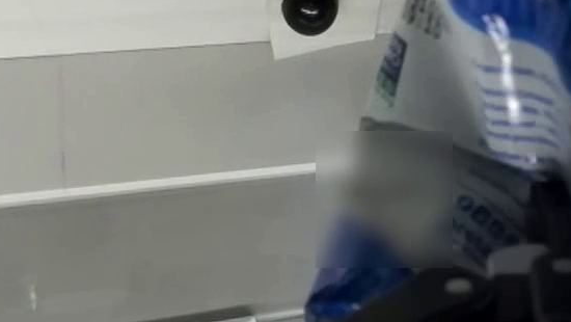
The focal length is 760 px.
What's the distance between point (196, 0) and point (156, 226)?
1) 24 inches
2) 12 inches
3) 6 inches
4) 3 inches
3) 6 inches
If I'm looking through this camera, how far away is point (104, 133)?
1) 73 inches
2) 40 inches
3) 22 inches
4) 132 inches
3) 22 inches
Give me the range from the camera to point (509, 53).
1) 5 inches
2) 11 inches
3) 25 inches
1) 5 inches
